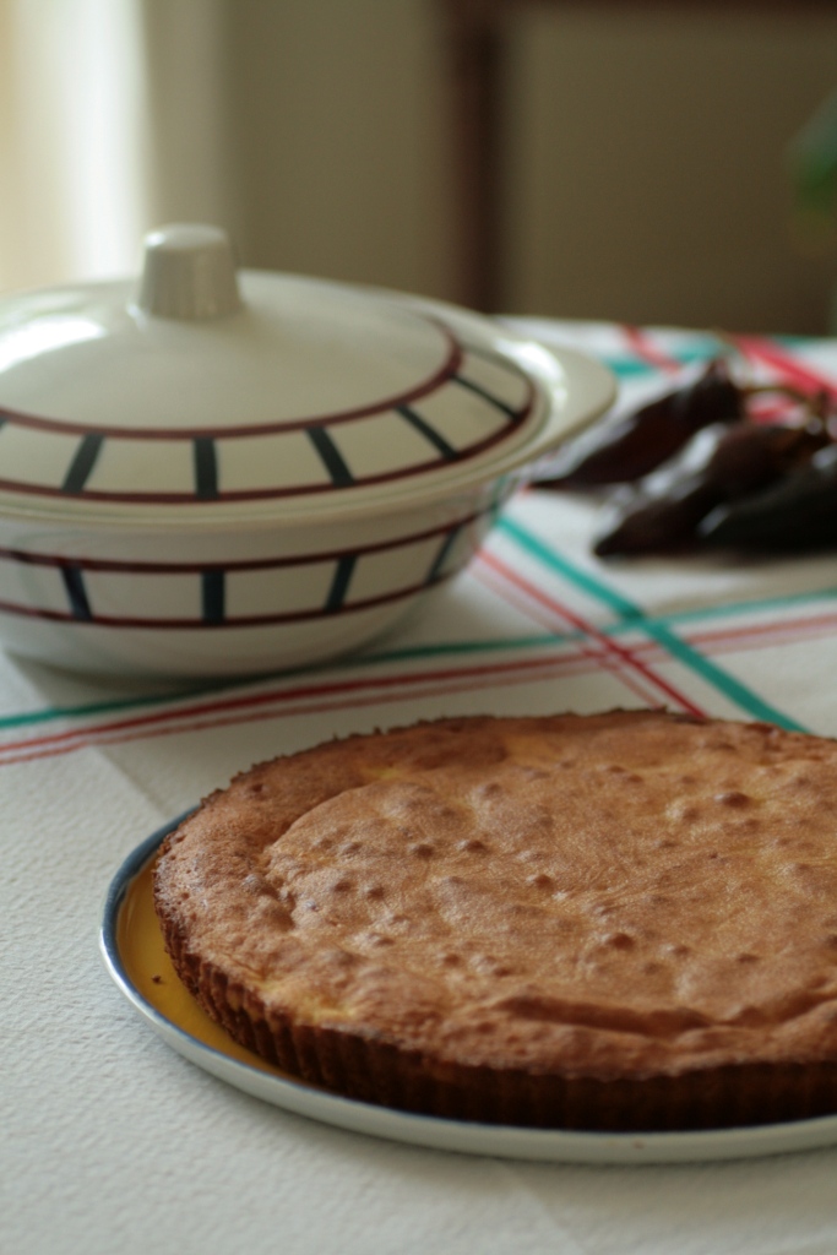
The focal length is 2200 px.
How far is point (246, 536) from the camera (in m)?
0.703
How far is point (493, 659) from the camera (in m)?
0.788
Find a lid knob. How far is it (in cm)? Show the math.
Position in the image: (189, 272)
Opposite edges: (146, 243), (239, 308)
Size in the image = sqrt((239 - 146)^2 + (308 - 243)^2) = 113 px
Physical size: about 3.8 cm
Distance = focal length * physical size / size in the image = 2200 * 3.8 / 113 = 74.0 cm
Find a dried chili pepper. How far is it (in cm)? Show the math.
Position in the image: (701, 484)
Opposite edges: (593, 544), (820, 427)
Size in the image = sqrt((820 - 593)^2 + (544 - 427)^2) = 255 px
Physical size: about 10.3 cm
Distance = focal length * physical size / size in the image = 2200 * 10.3 / 255 = 88.9 cm
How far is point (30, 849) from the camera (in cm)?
66.7
